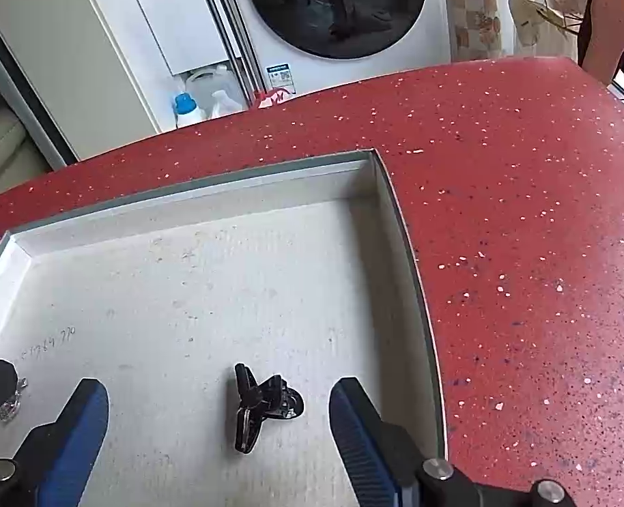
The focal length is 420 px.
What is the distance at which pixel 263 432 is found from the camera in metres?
0.179

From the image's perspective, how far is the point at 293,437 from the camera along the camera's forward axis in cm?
17.6

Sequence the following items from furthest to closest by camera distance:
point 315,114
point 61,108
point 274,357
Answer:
point 61,108 → point 315,114 → point 274,357

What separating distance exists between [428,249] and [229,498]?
16.9 cm

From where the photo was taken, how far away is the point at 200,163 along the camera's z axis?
340 millimetres

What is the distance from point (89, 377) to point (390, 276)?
0.180 m

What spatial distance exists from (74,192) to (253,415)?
12.18 inches

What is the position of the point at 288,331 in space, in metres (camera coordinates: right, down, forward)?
(-0.012, 0.040, 0.214)

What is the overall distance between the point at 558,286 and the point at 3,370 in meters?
0.287

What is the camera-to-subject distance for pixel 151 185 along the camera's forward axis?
1.094ft

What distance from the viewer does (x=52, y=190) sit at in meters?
0.373

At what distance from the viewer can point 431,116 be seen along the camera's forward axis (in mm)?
327

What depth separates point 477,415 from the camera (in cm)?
17.3

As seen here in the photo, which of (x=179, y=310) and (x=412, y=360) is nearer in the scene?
(x=412, y=360)

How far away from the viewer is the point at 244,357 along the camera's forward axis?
0.207 meters

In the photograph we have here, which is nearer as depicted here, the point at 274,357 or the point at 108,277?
the point at 274,357

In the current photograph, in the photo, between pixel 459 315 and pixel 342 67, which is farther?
pixel 342 67

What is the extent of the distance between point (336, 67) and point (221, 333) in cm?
113.9

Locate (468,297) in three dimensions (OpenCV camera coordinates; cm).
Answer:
(8.5, 2.2, 21.4)

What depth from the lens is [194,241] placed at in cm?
27.0

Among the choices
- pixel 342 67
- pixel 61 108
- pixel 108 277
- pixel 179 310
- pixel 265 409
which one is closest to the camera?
pixel 265 409

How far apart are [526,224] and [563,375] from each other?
99mm

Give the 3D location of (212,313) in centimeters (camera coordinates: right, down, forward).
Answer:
(-5.5, 3.4, 22.9)
